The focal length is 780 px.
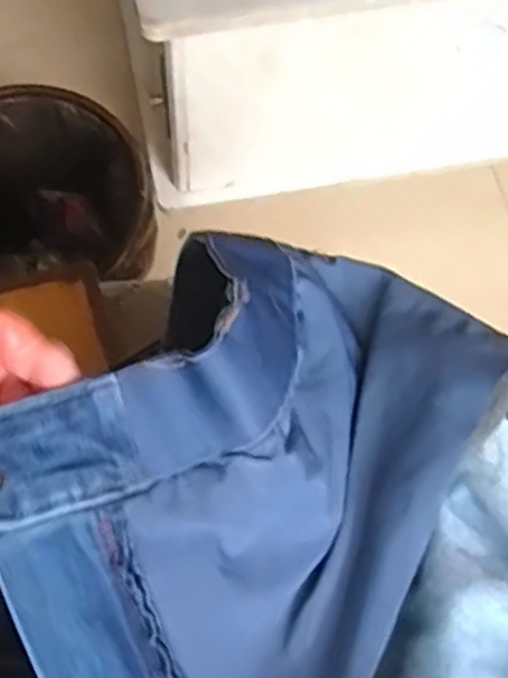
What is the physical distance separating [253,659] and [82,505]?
0.333 feet

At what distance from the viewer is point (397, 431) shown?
1.178 ft

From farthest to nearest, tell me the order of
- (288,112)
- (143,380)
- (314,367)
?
(288,112) → (314,367) → (143,380)

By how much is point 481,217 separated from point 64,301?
0.73 metres

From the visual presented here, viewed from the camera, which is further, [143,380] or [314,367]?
[314,367]

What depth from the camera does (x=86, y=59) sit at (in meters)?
1.33

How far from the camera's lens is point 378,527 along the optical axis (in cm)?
34.2

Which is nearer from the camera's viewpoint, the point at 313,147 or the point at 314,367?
the point at 314,367

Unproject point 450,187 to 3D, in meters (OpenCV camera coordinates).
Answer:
(0.264, -0.204, 1.092)

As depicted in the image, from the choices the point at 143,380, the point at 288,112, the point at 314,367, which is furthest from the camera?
the point at 288,112

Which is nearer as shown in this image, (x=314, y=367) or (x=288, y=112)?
(x=314, y=367)

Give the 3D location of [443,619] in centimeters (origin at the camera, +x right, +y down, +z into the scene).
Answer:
(7.6, 11.3, 31.7)

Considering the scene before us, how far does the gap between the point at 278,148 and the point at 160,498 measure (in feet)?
2.26

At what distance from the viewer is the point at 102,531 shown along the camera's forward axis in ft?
0.95

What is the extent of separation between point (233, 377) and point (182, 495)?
0.166 ft

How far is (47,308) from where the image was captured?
53.2cm

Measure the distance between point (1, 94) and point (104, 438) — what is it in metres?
0.60

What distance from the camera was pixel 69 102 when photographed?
797 millimetres

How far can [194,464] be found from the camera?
313 millimetres

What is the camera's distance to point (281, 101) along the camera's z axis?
883 mm

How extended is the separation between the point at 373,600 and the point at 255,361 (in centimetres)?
11.4

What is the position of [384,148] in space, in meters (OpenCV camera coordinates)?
(0.151, -0.222, 0.939)

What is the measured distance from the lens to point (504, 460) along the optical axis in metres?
0.35
